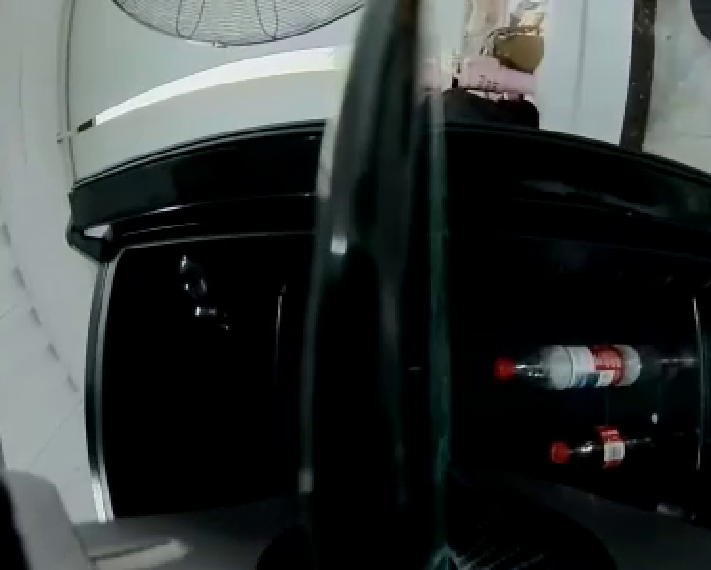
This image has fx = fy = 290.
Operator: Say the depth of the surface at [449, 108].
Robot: 79.8 centimeters.
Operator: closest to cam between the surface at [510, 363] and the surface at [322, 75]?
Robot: The surface at [510, 363].
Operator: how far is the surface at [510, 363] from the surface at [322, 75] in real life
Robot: 115.4 centimeters.
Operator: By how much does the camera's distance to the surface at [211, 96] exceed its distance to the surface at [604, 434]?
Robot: 84.9 centimeters.
